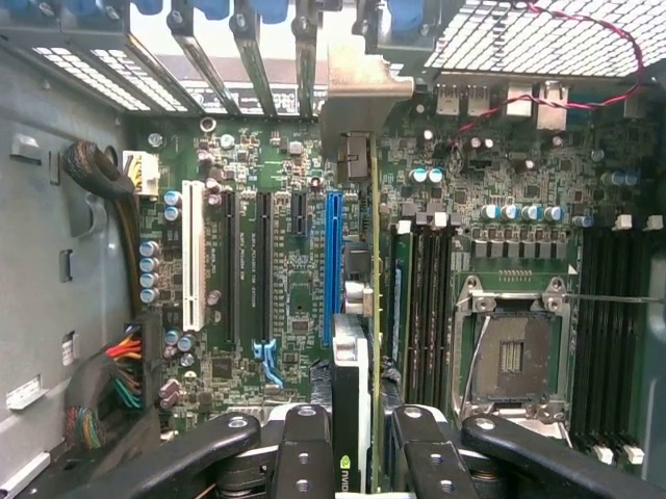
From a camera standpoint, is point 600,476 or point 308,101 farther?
point 308,101

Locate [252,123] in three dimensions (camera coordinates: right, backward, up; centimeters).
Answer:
(-4.7, -24.1, 7.7)

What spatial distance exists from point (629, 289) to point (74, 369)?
322mm

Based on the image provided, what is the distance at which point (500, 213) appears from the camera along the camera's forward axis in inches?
9.94

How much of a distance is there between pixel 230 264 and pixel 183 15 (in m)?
0.141

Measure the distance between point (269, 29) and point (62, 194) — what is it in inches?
4.71

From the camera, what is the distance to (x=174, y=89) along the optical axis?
192 mm

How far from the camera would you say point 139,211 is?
24.0 cm

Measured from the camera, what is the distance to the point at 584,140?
254mm

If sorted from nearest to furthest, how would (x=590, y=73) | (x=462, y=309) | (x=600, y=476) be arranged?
(x=600, y=476) → (x=590, y=73) → (x=462, y=309)

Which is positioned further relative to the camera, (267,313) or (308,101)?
(267,313)

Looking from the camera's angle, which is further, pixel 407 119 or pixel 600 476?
pixel 407 119

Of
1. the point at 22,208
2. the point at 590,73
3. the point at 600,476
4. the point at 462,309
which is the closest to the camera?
the point at 600,476

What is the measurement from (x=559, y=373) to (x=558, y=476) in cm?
21.0

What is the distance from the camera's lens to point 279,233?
0.247 m

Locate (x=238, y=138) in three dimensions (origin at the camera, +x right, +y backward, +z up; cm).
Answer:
(-5.5, -24.2, 6.8)

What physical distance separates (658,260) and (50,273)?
33.9cm

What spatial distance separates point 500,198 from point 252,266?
15.8cm

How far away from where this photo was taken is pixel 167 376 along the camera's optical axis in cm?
24.9

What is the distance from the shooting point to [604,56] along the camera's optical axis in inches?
7.42

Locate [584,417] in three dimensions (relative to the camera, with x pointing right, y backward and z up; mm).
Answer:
(165, -265, -107)

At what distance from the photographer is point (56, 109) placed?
0.175 meters

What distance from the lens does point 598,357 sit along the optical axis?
0.261 metres
